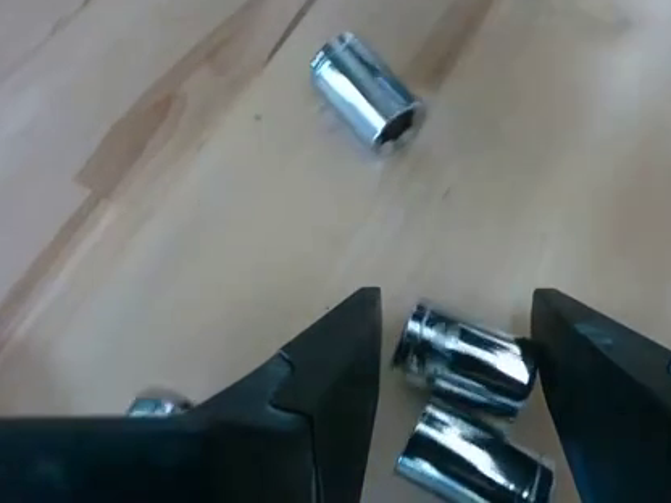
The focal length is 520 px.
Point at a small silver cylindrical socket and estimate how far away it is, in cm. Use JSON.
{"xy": [358, 84], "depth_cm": 11.9}
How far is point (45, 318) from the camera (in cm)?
11.0
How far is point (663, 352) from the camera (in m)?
0.08
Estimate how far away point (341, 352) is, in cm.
7.5
